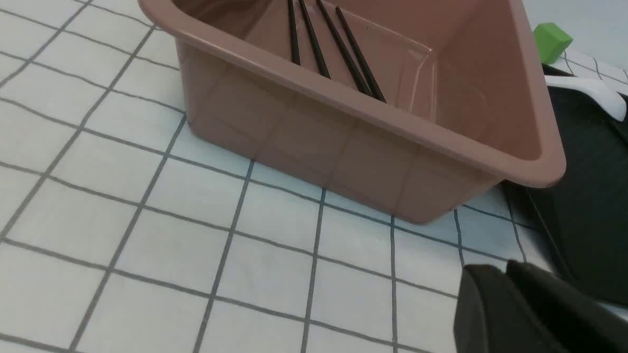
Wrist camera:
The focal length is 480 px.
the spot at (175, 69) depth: 31.8cm
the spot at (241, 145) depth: 27.3cm
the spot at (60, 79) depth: 27.7cm
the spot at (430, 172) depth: 24.2cm
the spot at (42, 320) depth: 19.0cm
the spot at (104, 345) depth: 19.2cm
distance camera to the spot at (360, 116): 20.7cm
